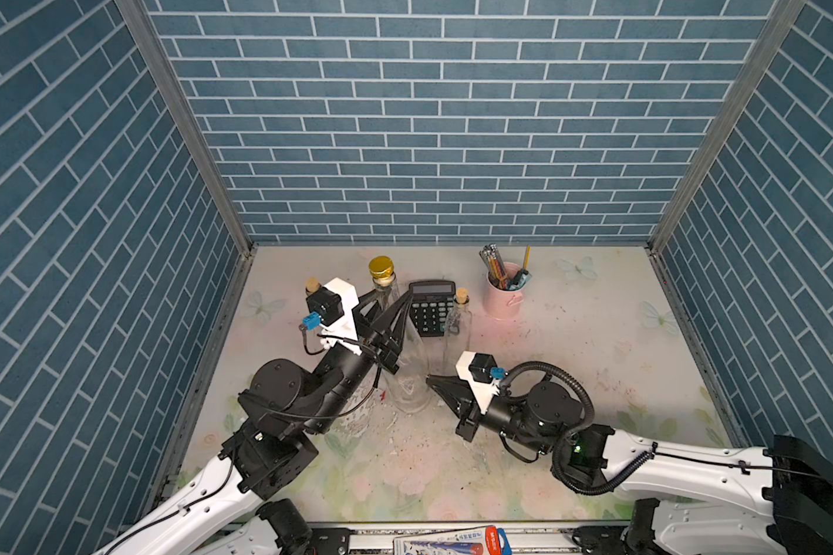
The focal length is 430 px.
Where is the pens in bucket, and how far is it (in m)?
(489, 254), 0.970 m
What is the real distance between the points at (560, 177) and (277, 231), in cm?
79.5
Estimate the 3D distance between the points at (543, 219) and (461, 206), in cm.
23.5
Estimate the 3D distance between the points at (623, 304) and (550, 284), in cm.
18.8
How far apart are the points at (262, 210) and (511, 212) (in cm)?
68.0
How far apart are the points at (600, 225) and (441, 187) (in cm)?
48.0
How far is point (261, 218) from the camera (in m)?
1.204
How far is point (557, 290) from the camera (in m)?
1.152
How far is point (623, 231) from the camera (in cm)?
125.3
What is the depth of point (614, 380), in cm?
97.0
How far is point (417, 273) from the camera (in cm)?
116.8
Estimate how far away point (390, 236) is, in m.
1.262
